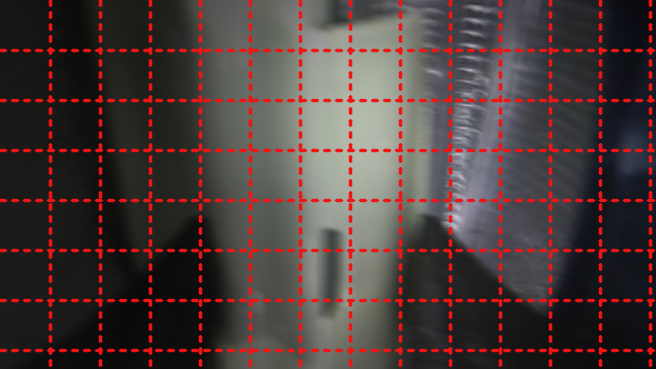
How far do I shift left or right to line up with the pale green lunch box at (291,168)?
0.003 meters left
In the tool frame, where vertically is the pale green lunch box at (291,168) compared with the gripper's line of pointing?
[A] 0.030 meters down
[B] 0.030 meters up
[B] 0.030 meters up
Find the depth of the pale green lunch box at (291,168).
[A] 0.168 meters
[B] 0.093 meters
[B] 0.093 meters
